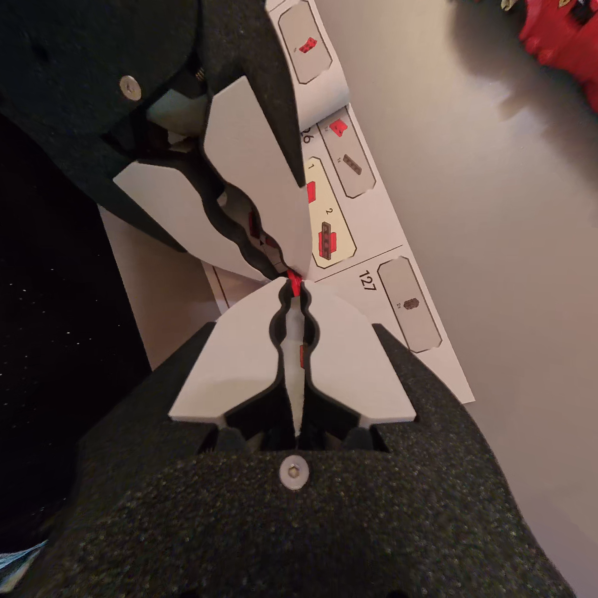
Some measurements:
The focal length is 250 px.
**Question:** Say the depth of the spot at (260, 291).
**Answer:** Roughly 11.4 centimeters.

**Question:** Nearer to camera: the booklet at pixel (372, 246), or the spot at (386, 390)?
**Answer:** The spot at (386, 390).

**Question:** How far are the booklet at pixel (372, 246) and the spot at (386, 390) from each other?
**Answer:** Roughly 9.4 centimeters.

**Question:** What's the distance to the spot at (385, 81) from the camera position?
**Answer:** Roughly 13.5 centimeters.

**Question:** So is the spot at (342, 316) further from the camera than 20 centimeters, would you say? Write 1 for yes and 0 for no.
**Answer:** 0

